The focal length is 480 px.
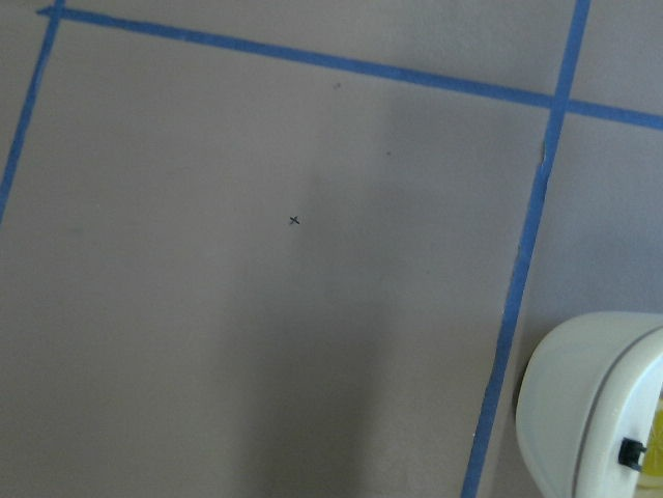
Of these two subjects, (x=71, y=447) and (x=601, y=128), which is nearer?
(x=601, y=128)

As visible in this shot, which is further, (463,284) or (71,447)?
(71,447)

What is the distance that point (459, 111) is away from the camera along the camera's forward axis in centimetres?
34.7

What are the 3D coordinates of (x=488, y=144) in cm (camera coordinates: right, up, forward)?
(11.1, 7.3, 34.3)

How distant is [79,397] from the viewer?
36.6 cm

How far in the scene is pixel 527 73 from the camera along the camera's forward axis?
1.129 feet

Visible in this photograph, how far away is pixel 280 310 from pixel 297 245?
5.0 cm

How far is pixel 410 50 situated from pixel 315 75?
7.3cm

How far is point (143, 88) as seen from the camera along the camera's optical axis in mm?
376

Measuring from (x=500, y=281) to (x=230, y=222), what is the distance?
201 mm

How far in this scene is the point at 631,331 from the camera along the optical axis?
0.220 metres

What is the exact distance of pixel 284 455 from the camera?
346mm

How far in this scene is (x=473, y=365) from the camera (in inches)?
13.20

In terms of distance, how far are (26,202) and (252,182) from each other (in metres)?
0.185

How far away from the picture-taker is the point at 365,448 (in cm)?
34.0

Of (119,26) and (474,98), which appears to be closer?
(474,98)

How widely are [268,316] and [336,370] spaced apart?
6.3 cm

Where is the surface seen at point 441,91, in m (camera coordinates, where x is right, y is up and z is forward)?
(0.079, 0.113, 0.349)

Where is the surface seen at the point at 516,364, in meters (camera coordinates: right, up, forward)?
(0.127, -0.081, 0.332)

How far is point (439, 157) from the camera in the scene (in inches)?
13.65

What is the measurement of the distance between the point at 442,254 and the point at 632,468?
0.176m
